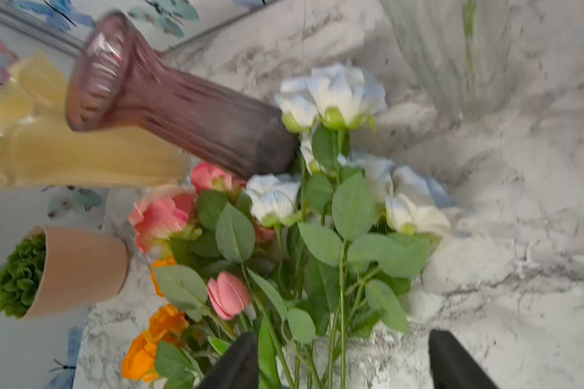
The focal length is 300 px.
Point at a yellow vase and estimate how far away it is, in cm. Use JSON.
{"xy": [35, 152], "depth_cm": 29.4}
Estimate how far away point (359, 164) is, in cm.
27.2
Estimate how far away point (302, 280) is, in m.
0.324
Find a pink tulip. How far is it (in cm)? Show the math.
Pixel: (228, 291)
Endpoints: (217, 278), (240, 312)
Size in the image = √((240 − 217)² + (312 − 278)²) = 41 px
Actual size ≈ 4.0 cm
Distance = focal length × actual size ÷ size in the image = 300 × 4.0 ÷ 41 = 29.3 cm
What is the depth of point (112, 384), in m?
0.510
